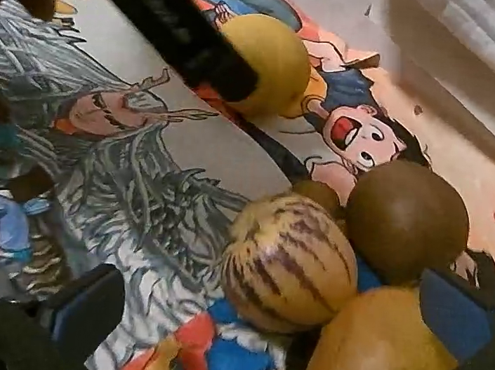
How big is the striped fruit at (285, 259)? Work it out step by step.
Actual size ≈ 5.3 cm
Edges: (269, 195), (303, 331)
Apparent size = √((303 − 269)² + (331 − 195)²) = 140 px
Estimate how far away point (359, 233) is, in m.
0.25
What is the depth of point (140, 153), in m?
0.25
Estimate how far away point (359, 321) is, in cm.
17.6
